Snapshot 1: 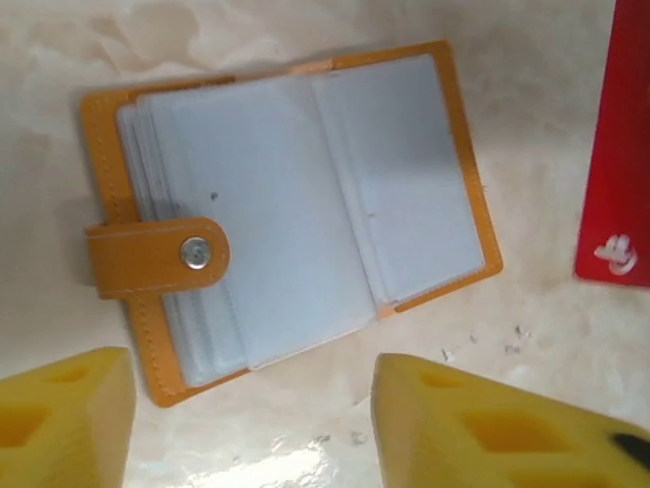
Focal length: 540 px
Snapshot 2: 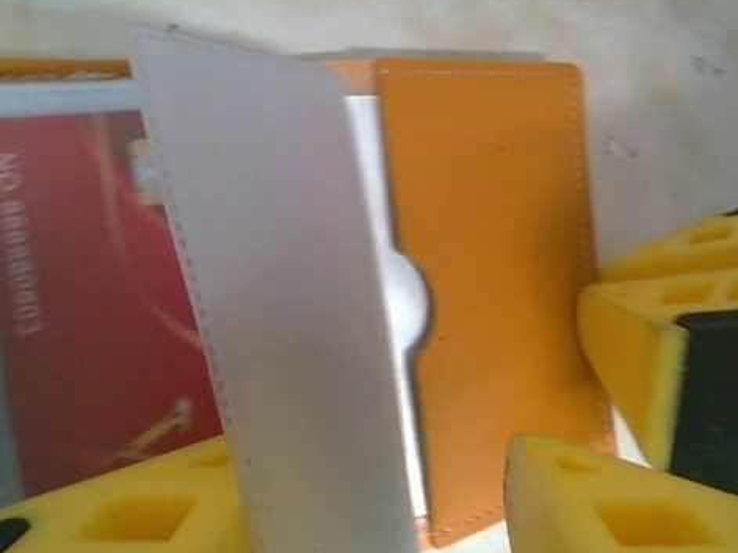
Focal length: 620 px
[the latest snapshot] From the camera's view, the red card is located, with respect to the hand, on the left.
